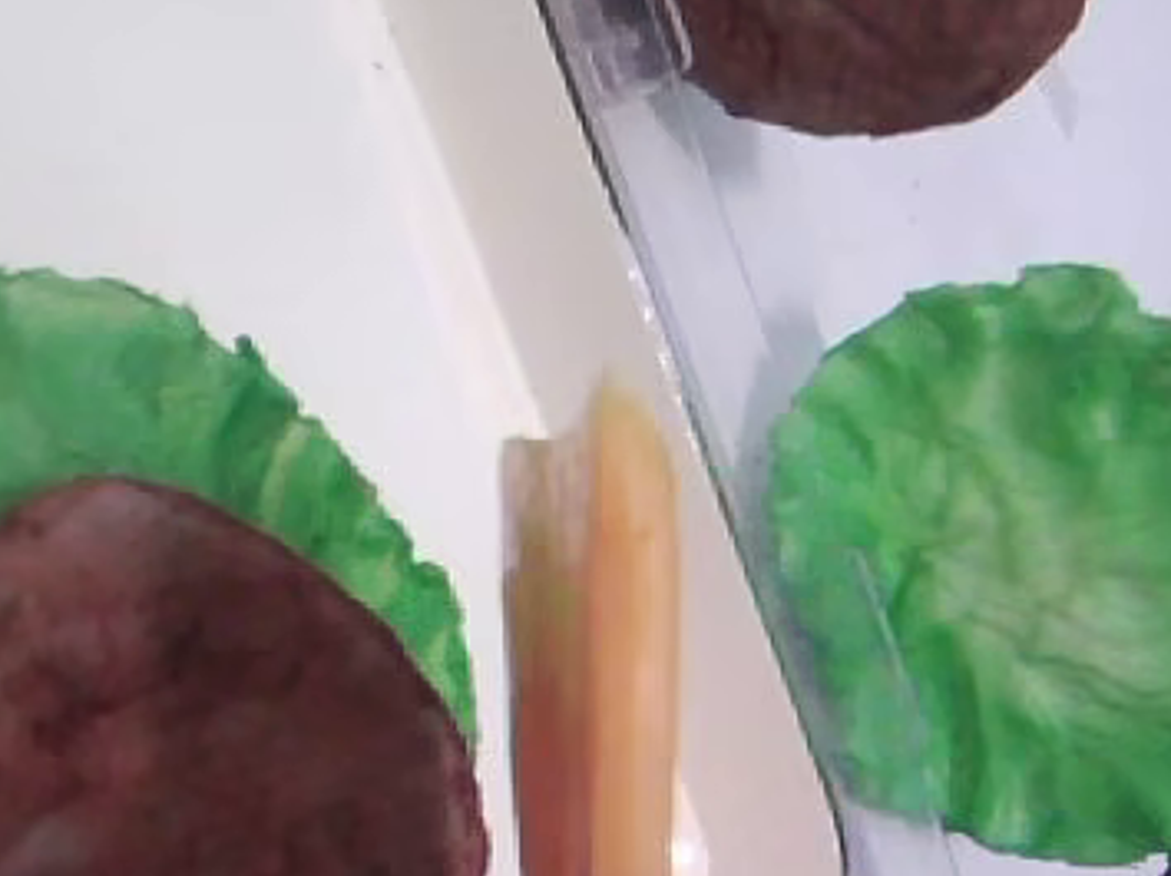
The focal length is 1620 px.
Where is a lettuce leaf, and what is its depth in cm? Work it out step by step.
Position in the image: (1089, 547)
Edges: (1028, 273), (1151, 852)
Size in pixels = √((1151 − 1028)² + (852 − 273)²) = 592 px
True size ≈ 11.4 cm
Distance = focal length × true size / size in pixels = 1620 × 11.4 / 592 = 31.2 cm
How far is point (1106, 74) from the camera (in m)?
0.43
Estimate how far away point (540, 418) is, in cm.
27.4
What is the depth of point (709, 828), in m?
0.29
